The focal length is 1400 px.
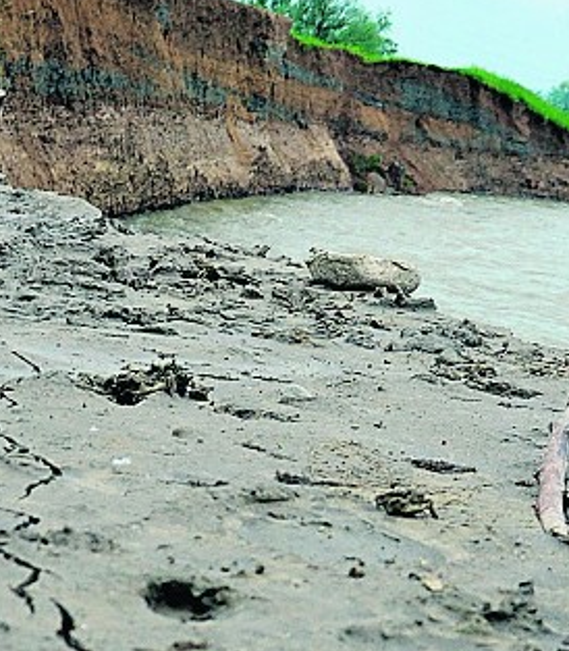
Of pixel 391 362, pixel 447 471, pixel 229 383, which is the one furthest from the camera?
pixel 391 362

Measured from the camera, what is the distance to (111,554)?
3058 millimetres

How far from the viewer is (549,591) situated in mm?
3241

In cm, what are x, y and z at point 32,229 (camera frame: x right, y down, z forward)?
(-150, -56, 852)

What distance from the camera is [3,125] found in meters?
17.9

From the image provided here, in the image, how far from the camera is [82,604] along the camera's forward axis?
8.91 ft

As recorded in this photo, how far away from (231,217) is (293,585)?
17901mm

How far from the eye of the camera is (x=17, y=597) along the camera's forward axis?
2710mm

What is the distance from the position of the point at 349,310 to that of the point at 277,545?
4246 mm

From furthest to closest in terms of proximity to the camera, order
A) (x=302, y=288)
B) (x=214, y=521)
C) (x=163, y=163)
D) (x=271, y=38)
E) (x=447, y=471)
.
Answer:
(x=271, y=38) > (x=163, y=163) > (x=302, y=288) > (x=447, y=471) > (x=214, y=521)

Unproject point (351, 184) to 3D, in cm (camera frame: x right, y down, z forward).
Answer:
(154, -317, 3232)

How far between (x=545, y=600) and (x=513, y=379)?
125 inches

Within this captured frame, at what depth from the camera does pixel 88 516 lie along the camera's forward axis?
3323 millimetres

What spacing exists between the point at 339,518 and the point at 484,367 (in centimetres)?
284

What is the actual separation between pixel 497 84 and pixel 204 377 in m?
33.9

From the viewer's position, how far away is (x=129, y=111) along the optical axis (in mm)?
22032

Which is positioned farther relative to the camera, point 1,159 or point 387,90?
point 387,90

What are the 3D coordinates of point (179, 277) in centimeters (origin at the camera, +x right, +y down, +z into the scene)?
(-56, -25, 767)

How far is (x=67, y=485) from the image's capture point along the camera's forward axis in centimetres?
359

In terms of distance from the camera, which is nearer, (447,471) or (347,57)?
(447,471)

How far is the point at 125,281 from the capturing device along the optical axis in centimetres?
724

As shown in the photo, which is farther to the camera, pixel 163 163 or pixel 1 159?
pixel 163 163

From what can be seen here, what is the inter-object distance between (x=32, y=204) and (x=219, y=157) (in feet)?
51.0
